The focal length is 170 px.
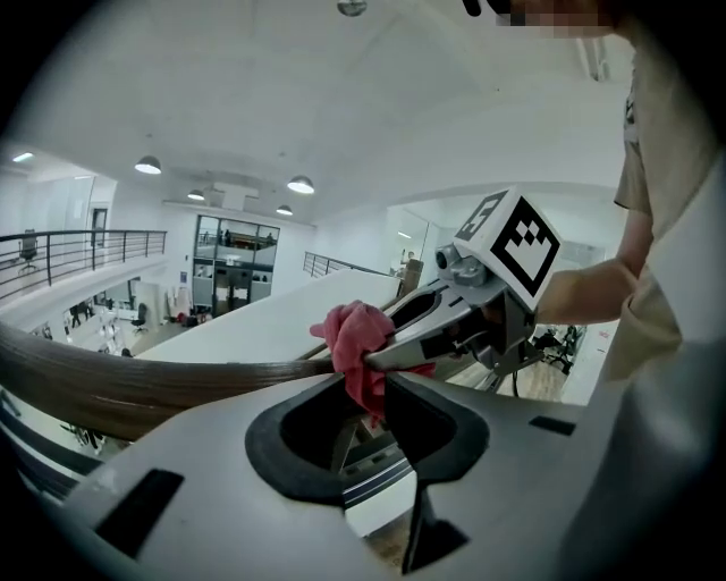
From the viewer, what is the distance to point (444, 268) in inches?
6.45

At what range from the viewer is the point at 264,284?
710.9cm

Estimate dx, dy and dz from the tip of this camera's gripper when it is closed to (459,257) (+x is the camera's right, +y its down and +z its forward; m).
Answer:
(0.080, -0.084, 0.039)

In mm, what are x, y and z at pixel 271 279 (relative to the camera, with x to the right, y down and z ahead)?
(-4294, -436, 7220)

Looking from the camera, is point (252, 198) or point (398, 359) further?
point (252, 198)

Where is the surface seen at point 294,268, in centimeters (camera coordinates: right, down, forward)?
(-329.5, -96.2, 750.3)

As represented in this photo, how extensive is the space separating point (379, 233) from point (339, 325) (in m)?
3.510

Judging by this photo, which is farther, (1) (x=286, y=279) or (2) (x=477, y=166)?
(1) (x=286, y=279)

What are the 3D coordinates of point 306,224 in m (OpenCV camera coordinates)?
(-2.688, -2.958, 7.273)

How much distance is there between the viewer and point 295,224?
7.062 metres

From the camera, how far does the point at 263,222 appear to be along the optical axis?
6.387m

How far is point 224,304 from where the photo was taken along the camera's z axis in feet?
20.457

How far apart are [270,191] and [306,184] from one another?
3887mm

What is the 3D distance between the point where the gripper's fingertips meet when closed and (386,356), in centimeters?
3.0

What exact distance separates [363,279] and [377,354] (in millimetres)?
1909

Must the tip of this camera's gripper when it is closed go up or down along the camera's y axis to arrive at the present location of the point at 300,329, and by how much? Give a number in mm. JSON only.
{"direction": "down", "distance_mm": 390}

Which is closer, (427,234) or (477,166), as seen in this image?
(477,166)

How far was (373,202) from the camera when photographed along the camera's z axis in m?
3.187

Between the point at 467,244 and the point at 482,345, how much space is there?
0.302 feet

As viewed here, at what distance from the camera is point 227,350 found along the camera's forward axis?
56.08 inches

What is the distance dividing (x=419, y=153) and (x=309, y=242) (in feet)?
20.775

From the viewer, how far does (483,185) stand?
1492mm

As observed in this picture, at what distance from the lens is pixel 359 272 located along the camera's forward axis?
1993mm

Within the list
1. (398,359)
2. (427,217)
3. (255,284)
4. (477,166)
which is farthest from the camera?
(255,284)

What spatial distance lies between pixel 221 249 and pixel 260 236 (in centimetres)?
176.9

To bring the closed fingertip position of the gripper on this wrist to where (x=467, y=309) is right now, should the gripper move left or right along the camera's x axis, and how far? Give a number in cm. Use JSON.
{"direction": "right", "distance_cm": 6.8}

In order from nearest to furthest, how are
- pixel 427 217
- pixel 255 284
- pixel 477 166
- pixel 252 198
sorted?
pixel 477 166
pixel 427 217
pixel 252 198
pixel 255 284
